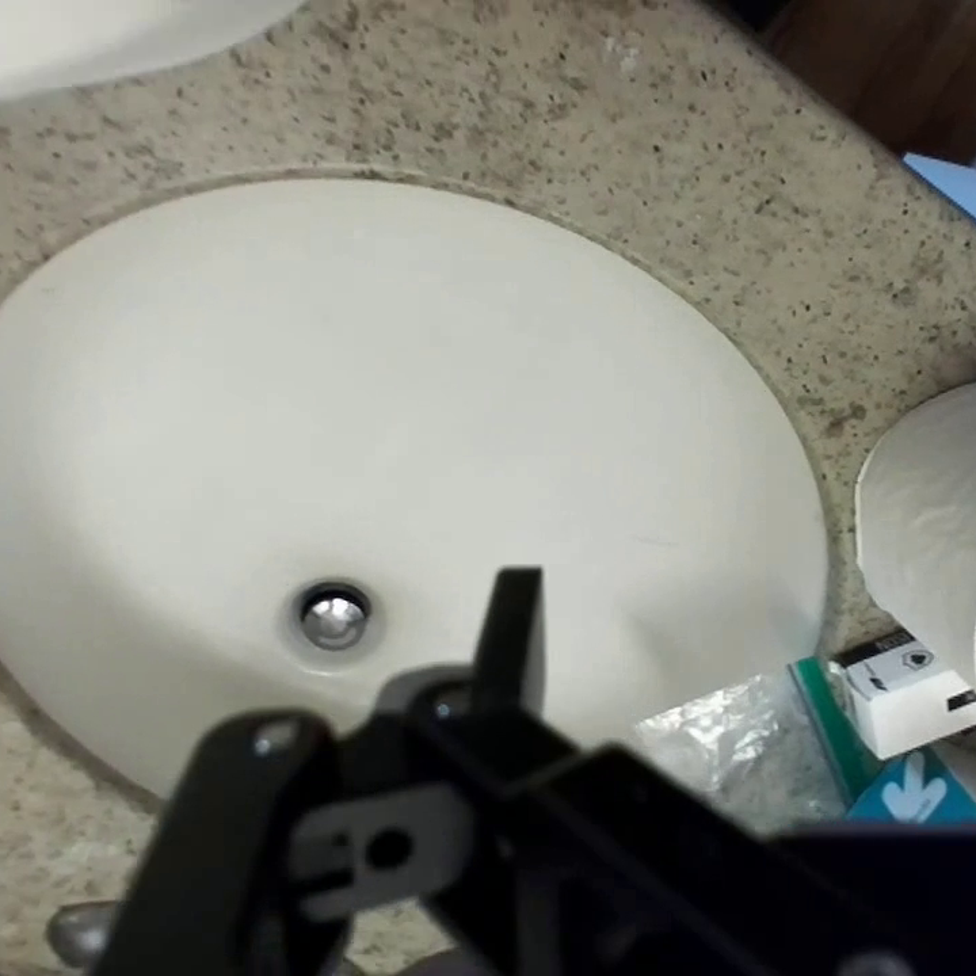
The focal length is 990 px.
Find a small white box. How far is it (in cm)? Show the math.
Location: (906, 696)
Edges: (888, 635), (929, 741)
Apparent size = √((929 − 888)² + (741 − 635)²) = 114 px
Physical size ≈ 5.7 cm
Depth = focal length × physical size / apparent size = 990 × 5.7 / 114 = 49.5 cm
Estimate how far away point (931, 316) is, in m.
0.459
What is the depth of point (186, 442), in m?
0.508
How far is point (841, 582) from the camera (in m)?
0.511
